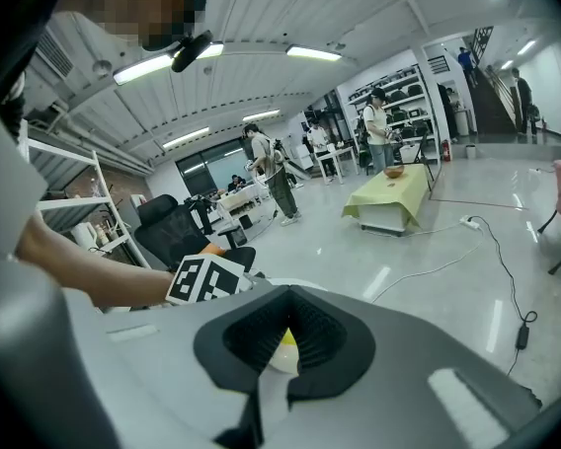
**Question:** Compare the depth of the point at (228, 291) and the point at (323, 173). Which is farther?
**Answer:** the point at (323, 173)

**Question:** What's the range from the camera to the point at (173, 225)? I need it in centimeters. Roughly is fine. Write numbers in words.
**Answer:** one hundred eight centimetres

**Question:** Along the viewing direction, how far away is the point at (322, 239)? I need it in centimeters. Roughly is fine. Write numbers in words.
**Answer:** one hundred seventy-one centimetres

